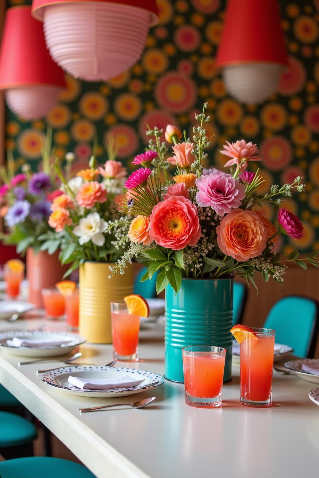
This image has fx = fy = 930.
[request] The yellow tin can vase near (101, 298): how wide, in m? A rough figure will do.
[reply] 0.1
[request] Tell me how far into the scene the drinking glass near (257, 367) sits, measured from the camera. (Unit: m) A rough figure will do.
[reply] 1.7
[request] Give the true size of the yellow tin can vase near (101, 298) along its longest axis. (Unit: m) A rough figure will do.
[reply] 0.2
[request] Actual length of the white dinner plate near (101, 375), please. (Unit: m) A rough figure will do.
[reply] 0.2
